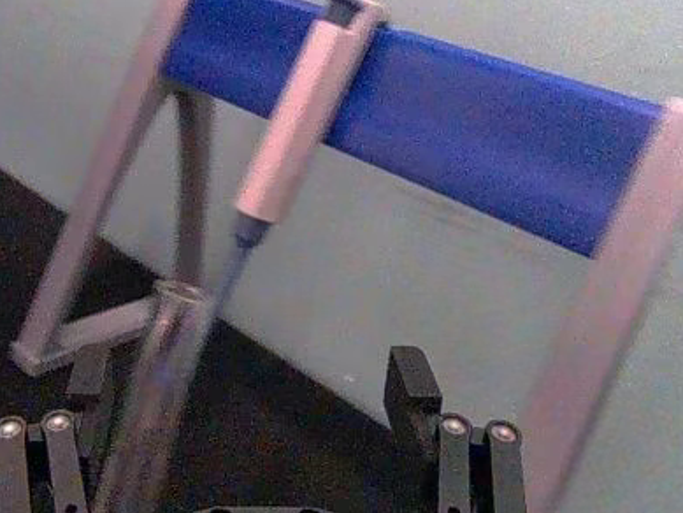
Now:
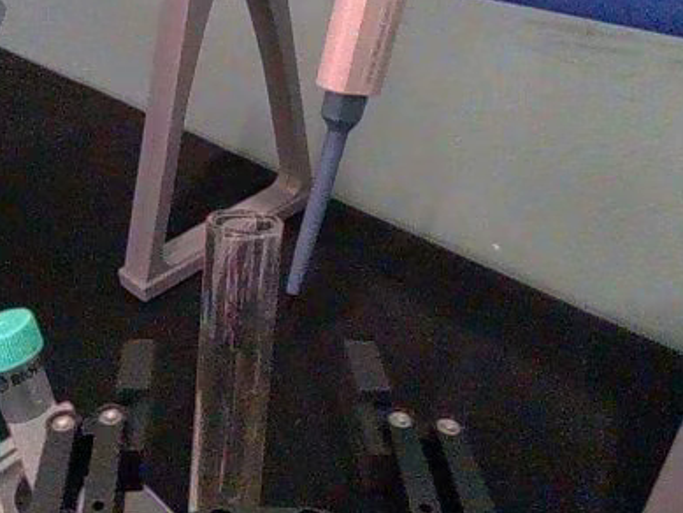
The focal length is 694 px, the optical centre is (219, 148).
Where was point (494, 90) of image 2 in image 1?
[368, 242]
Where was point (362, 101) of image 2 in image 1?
[265, 227]
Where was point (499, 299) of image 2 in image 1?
[346, 425]
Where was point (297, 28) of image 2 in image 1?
[213, 158]
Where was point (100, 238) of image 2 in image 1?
out of view
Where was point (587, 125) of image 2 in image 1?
[436, 284]
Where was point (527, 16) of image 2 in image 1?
[402, 187]
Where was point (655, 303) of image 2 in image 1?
hidden
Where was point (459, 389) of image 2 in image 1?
[303, 496]
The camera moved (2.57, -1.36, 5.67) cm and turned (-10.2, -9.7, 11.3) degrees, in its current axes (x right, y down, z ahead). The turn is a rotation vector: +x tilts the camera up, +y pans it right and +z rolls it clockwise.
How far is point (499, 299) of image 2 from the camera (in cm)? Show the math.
In image 1: (346, 425)
Lens distortion: small
Corrected for the turn = (346, 425) rotated by (10.2, 9.7, -11.3) degrees = (503, 260)
Shift in y = 260 - 299 = -39 px
Pixels from centre = 260 - 148 = 112 px
Depth = (focal length · move down - pixels from centre · move ahead) / shift = (694 · (-1.36) - 112 · 5.67) / (-39) = (-943.84 - 635.04) / (-39) = -1578.88 / (-39) = 40.5 cm
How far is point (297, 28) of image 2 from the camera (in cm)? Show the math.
In image 1: (213, 158)
Lens distortion: small
Corrected for the turn = (213, 158) rotated by (10.2, 9.7, -11.3) degrees = (321, 22)
Shift in x = 321 - 297 = 24 px
Pixels from centre = 321 - 219 = 102 px
Depth = (focal length · move right - pixels from centre · move ahead) / shift = (694 · 2.57 - 102 · 5.67) / 24 = (1783.58 - 578.34) / 24 = 1205.24 / 24 = 50.2 cm
